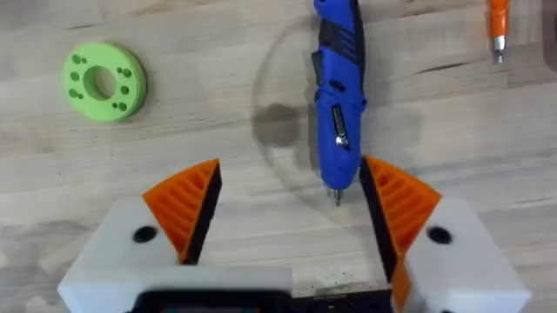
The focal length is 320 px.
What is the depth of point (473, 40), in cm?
34.2
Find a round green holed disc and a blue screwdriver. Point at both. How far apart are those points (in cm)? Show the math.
Round green holed disc: at (97, 56), depth ≈ 34.6 cm
Blue screwdriver: at (339, 56), depth ≈ 31.8 cm
Gap across the image ≈ 25.8 cm
Depth gap = 34.6 − 31.8 = 2.8 cm
Total distance = √(gap across the image² + depth gap²) = √(25.8² + 2.8²) = 26.0 cm
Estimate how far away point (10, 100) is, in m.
0.384
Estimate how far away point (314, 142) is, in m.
0.379
